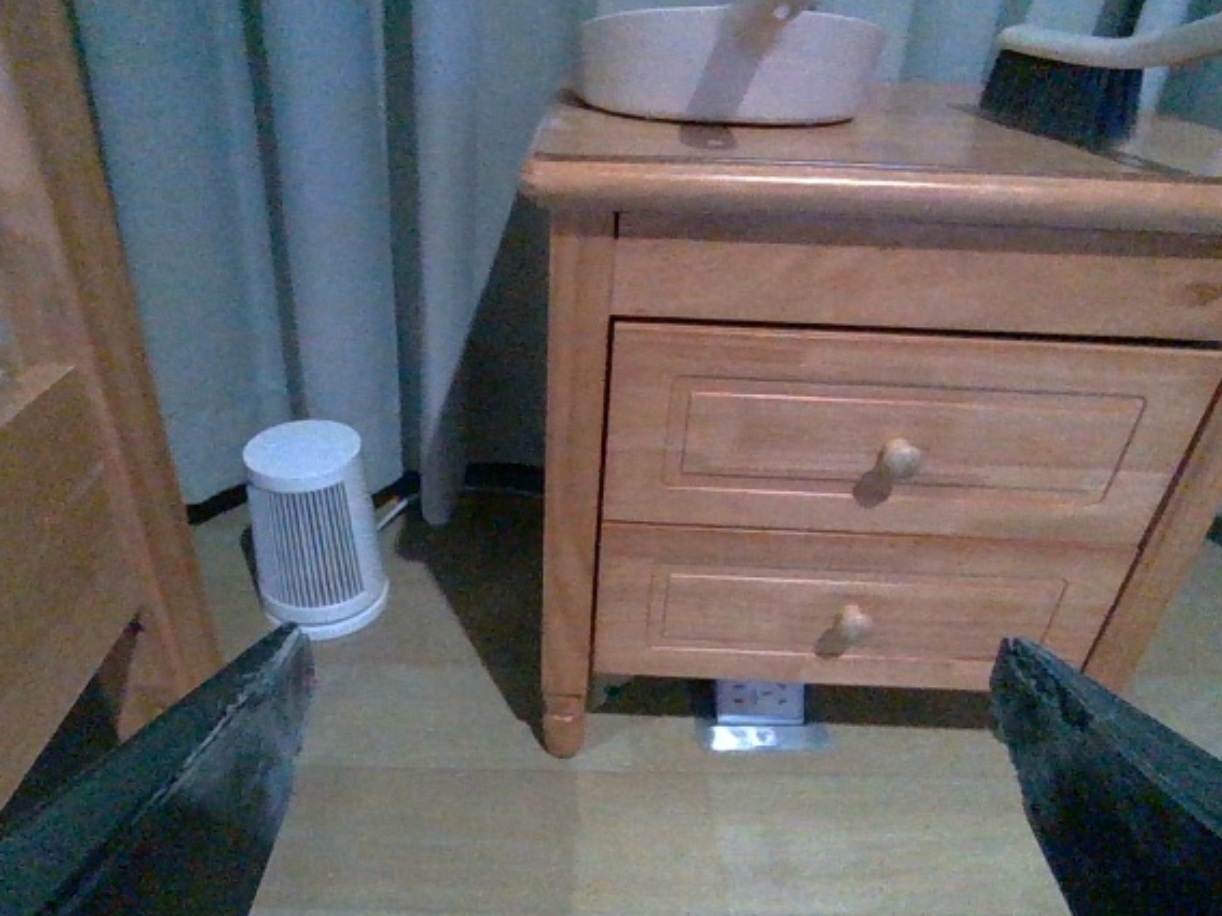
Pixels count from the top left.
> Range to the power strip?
The depth is 77 cm.
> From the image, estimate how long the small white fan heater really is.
Roughly 22 cm.
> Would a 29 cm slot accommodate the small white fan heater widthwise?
yes
